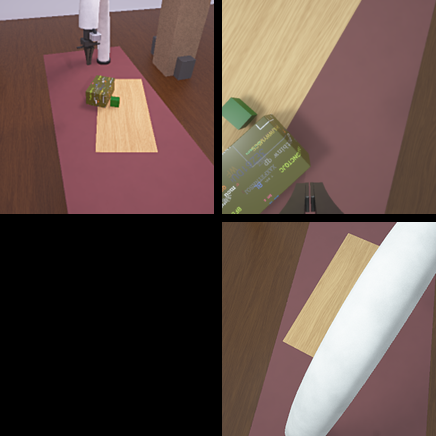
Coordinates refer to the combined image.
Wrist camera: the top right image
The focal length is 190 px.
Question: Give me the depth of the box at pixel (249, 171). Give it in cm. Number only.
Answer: 26.4

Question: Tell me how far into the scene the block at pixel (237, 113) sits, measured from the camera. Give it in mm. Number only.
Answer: 295

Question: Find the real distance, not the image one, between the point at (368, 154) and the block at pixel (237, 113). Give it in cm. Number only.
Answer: 24.4

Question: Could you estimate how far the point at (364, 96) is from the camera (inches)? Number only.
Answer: 14.5

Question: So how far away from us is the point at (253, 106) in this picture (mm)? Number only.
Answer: 339

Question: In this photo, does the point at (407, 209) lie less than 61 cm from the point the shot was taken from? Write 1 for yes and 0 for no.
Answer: 0

